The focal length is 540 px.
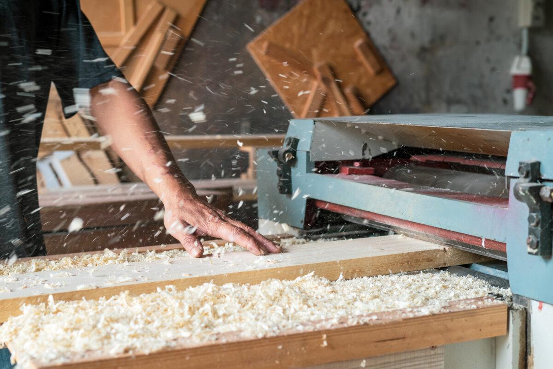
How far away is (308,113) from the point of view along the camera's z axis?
4.80m

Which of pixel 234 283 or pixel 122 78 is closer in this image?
pixel 234 283

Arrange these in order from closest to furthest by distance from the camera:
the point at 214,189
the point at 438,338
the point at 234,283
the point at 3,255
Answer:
the point at 438,338
the point at 234,283
the point at 3,255
the point at 214,189

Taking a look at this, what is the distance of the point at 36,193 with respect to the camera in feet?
5.46

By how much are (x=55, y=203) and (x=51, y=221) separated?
121 millimetres

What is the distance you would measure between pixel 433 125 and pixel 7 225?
123 centimetres

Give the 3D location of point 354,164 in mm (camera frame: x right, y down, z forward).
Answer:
(235, -59, 1626)

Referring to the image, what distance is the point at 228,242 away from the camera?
1397 millimetres

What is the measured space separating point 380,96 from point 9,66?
4015mm

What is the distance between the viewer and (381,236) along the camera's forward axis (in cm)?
139

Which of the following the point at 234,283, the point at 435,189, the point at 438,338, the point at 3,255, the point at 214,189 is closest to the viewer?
the point at 438,338

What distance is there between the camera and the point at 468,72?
473cm

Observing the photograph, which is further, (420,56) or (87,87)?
(420,56)

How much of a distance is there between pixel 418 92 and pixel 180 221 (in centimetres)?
417

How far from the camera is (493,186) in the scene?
134 centimetres

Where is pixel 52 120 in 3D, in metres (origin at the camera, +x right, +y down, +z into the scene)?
(-1.86, -0.53, 4.46)

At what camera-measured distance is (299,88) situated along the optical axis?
487 centimetres

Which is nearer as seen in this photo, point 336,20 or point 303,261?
point 303,261

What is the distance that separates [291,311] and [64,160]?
3887 millimetres

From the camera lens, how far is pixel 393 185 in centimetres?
136

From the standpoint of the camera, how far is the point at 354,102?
4.96 metres

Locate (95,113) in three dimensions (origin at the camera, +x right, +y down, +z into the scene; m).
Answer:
(-0.53, -0.21, 1.59)

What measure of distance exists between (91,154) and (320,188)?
339 centimetres
